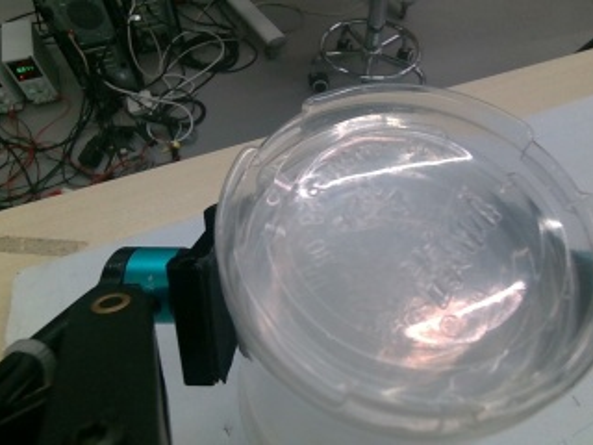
**Is pixel column 41, row 247 more remote from the camera than pixel column 145, row 95? Return a boolean.**
false

**Estimate depth: pixel column 82, row 58. I need it in cm. Number only.**
116.8

**Under 200 cm from the camera, pixel column 208, row 93? Return a boolean.**
true

**Camera distance of pixel column 88, row 267, in cm? Number only.**
25.9

